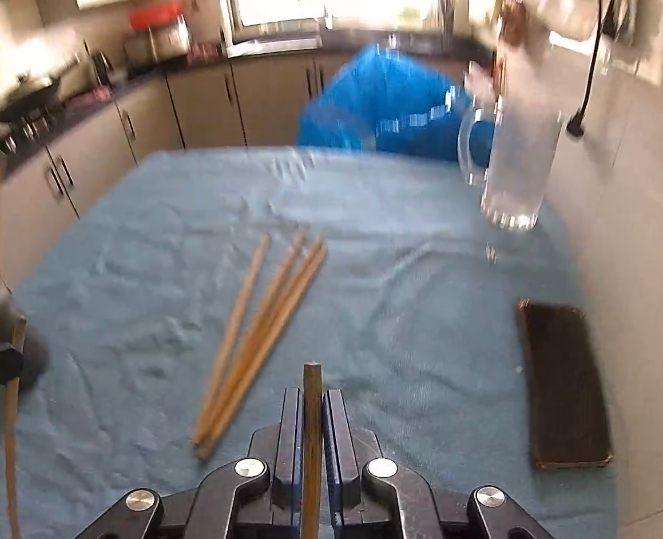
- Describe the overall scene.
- A gripper holds a thin wooden stick over a table covered with a wrinkled blue cloth. More sticks lie on the cloth, with a clear jug and a dark phone on the right side. Behind the table is a kitchen with light cabinets, a dark countertop and a window.
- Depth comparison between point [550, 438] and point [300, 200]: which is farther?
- point [300, 200]
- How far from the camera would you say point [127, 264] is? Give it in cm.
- 37 centimetres
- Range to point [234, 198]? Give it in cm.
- 46 centimetres
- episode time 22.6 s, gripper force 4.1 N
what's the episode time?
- 22.6 s
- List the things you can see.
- Wooden sticks, a blue cloth, a clear jug, a dark phone, a blue plastic bag, kitchen cabinets, a countertop with cookware, and the gripper.
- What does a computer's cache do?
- It keeps frequently used data in fast storage so it can be accessed more quickly.
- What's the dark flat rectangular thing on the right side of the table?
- A phone
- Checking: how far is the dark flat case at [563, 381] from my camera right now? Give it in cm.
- 24 centimetres
